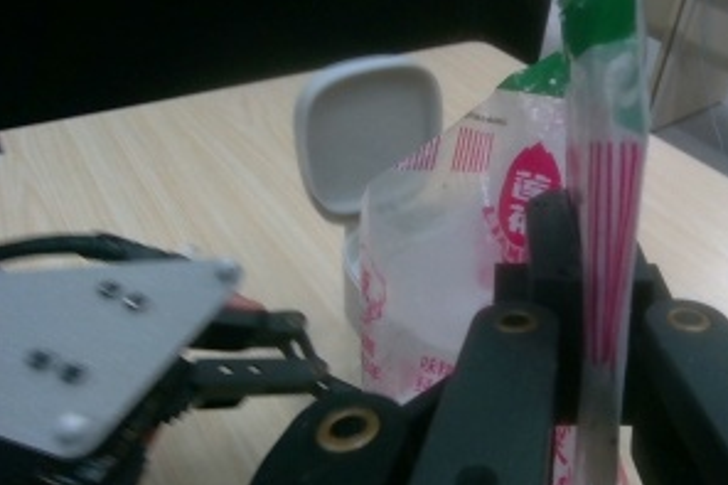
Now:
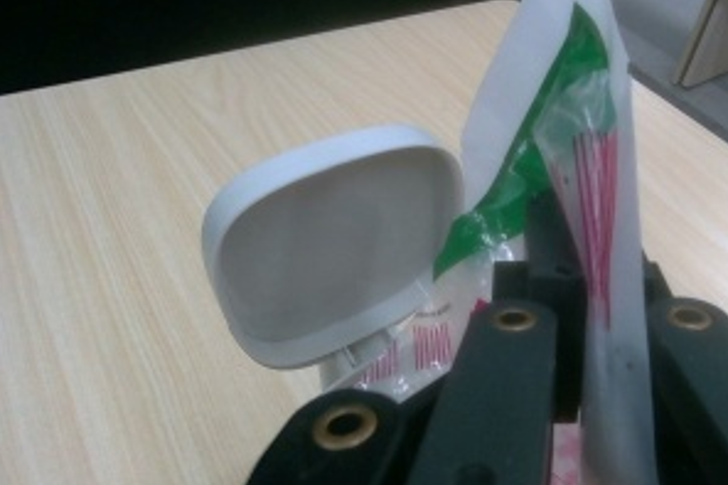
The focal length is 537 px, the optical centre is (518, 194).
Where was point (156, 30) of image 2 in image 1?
[172, 86]
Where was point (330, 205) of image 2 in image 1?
[367, 98]
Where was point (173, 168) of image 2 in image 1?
[217, 162]
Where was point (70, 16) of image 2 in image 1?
[101, 75]
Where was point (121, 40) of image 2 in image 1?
[142, 95]
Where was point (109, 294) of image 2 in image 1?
[179, 242]
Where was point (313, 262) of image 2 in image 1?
[356, 138]
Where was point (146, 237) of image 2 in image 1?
[202, 207]
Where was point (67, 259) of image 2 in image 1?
[145, 221]
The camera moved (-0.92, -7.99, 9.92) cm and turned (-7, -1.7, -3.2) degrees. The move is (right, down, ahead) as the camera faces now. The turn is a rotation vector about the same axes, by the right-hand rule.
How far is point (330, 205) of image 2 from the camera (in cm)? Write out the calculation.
Same point in image 1: (367, 98)
Lens distortion: small
Corrected for the turn = (367, 98) rotated by (7, 1.7, 3.2) degrees = (387, 21)
Parallax in y = 21 - 205 = -184 px
Pixels from centre = 21 - 194 = -173 px
Depth = (focal length * move down - pixels from centre * move ahead) / parallax = (537 * (-7.99) - (-173) * 9.92) / (-184) = (-4290.63 - (-1716.16)) / (-184) = -2574.47 / (-184) = 14.0 cm
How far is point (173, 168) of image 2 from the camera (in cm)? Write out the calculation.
Same point in image 1: (217, 162)
Lens distortion: small
Corrected for the turn = (217, 162) rotated by (7, 1.7, 3.2) degrees = (237, 80)
Parallax in y = 80 - 168 = -88 px
Pixels from centre = 80 - 194 = -114 px
Depth = (focal length * move down - pixels from centre * move ahead) / parallax = (537 * (-7.99) - (-114) * 9.92) / (-88) = (-4290.63 - (-1130.88)) / (-88) = -3159.75 / (-88) = 35.9 cm
